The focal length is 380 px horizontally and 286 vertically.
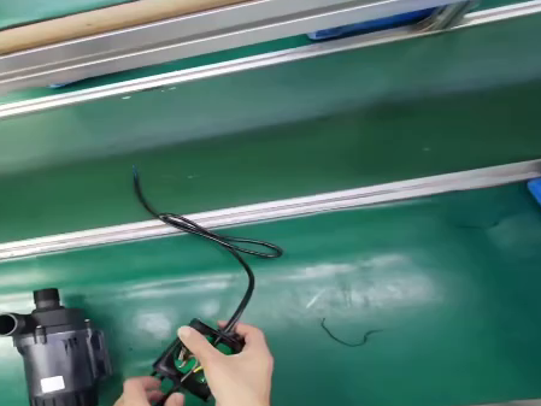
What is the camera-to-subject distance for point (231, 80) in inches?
33.99

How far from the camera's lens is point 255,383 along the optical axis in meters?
0.393

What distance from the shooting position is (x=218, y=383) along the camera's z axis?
1.262 feet

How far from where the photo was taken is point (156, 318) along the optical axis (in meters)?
0.585

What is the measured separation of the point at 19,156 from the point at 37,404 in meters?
0.581

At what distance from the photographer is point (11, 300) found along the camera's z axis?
0.539 meters

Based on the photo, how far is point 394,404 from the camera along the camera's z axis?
66.6cm

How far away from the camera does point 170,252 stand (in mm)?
630

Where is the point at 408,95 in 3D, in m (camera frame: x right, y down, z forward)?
(0.244, -0.281, 0.953)

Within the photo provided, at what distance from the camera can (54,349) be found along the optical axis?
43.8 centimetres

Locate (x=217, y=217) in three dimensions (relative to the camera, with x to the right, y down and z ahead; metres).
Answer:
(-0.089, 0.034, 0.669)

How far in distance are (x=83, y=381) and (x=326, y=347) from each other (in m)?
0.377

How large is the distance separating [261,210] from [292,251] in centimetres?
10.3

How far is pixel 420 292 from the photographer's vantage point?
2.351 feet

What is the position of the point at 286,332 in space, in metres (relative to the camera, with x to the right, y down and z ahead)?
(0.021, 0.268, 0.642)

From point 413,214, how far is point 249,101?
408 mm
